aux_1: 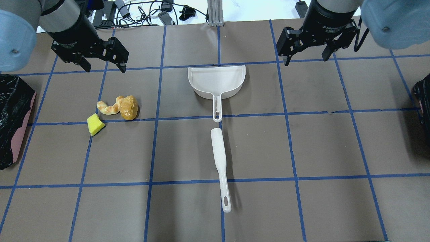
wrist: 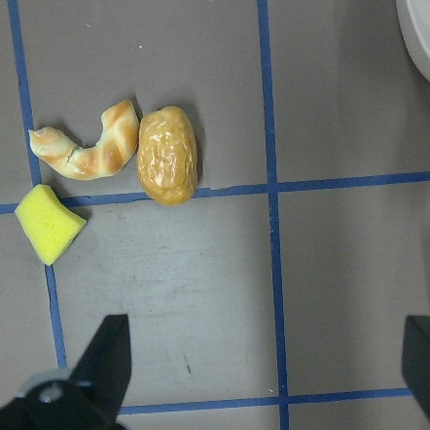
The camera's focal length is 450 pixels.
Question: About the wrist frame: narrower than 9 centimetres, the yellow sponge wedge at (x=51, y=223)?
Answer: Yes.

